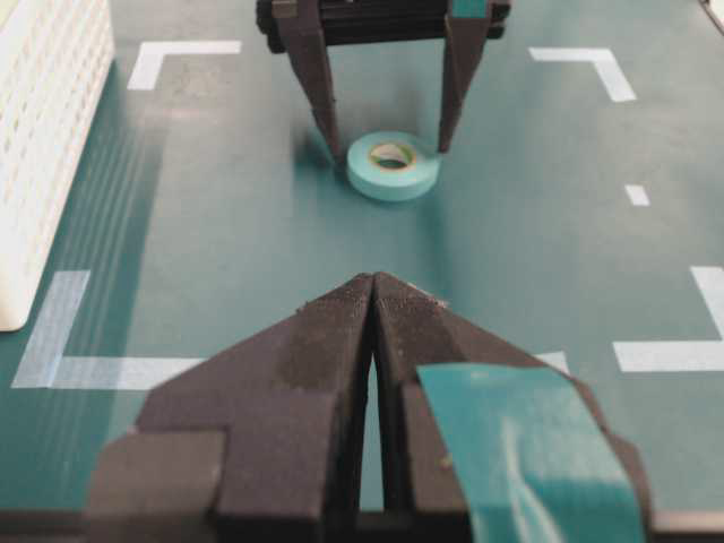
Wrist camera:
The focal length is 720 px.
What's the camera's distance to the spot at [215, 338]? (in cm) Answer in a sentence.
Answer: The z-distance from the camera to the spot at [215, 338] is 34.1 centimeters.
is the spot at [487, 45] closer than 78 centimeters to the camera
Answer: yes
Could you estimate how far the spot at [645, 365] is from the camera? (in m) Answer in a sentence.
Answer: The range from the camera to the spot at [645, 365] is 0.340 meters.
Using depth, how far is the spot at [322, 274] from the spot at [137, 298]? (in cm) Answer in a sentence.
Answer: The real-world distance between the spot at [322, 274] and the spot at [137, 298] is approximately 9.3 centimeters.
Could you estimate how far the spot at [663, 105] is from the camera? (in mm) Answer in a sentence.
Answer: The spot at [663, 105] appears at a camera distance of 495 millimeters.
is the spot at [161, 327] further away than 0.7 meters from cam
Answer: no
